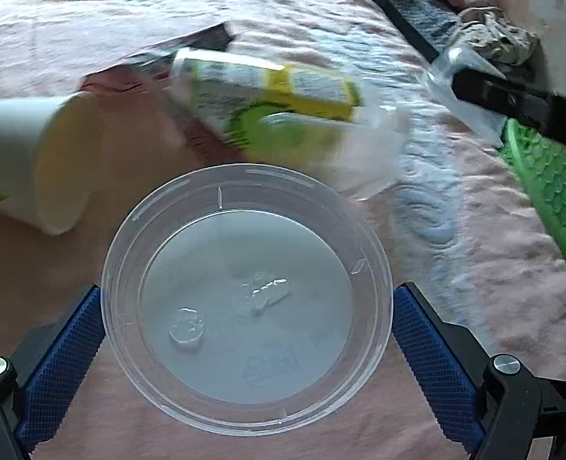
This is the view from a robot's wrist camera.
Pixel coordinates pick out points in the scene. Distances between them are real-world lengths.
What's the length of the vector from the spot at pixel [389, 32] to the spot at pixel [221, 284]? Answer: 446 mm.
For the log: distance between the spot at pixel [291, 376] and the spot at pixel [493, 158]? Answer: 315 mm.
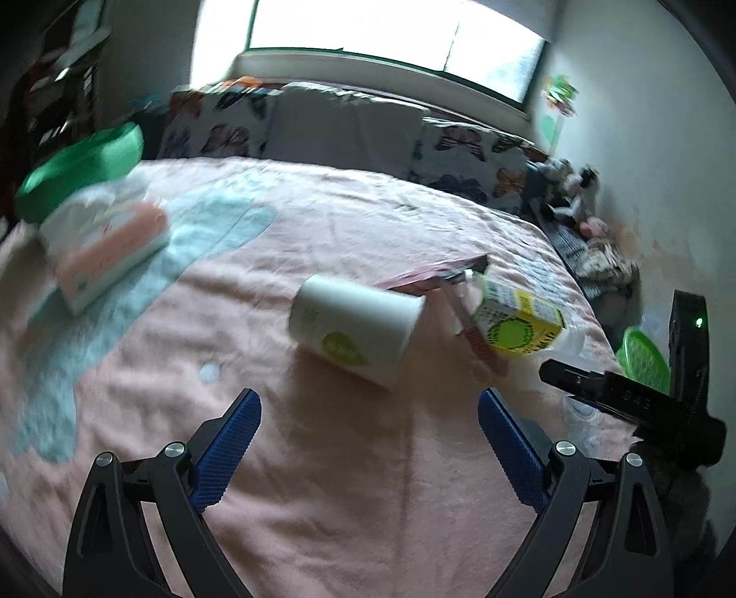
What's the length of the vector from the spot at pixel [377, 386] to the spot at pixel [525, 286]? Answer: 278 mm.
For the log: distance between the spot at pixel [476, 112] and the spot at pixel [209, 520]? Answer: 2168 mm.
